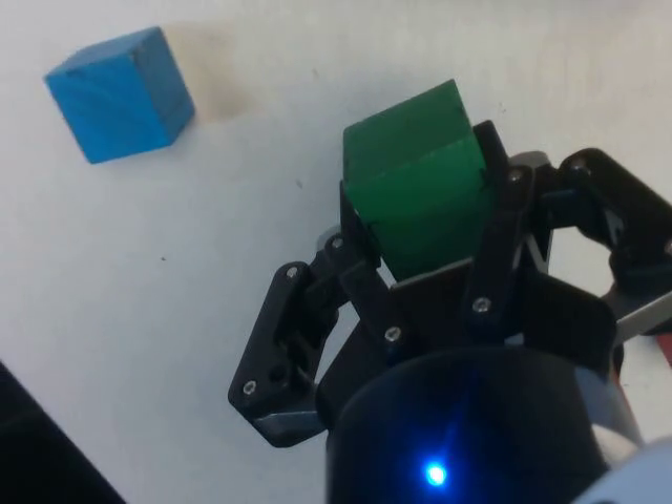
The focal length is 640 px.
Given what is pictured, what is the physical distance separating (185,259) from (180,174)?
0.065 m

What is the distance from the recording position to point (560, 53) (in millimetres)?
337

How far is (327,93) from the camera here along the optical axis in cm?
35.9

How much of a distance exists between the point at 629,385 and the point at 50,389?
0.446 m

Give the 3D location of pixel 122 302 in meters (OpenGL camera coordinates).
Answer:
(-0.155, -0.028, -0.459)

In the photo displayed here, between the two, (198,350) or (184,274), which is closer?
(184,274)

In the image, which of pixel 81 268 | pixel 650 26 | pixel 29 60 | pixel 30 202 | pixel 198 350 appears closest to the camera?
pixel 650 26

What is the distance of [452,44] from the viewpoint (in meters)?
0.339

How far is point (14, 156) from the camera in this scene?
39.7 centimetres

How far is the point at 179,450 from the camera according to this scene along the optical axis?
1.809 ft

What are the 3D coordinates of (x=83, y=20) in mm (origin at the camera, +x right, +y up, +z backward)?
(-137, 130, -346)

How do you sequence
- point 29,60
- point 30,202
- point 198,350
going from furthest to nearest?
point 198,350, point 30,202, point 29,60

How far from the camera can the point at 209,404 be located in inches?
20.29

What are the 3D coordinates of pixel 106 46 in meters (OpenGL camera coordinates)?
(-0.120, 0.112, -0.333)

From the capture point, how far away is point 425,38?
0.338 metres

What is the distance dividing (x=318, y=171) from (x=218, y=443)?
274mm

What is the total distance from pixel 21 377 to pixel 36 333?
5.4 centimetres

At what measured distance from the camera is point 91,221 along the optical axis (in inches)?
16.56

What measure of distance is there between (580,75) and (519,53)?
3.5cm

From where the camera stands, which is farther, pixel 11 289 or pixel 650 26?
pixel 11 289

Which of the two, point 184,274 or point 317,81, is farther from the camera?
point 184,274

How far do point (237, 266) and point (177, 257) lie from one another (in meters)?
0.041

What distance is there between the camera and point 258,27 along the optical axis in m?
0.341
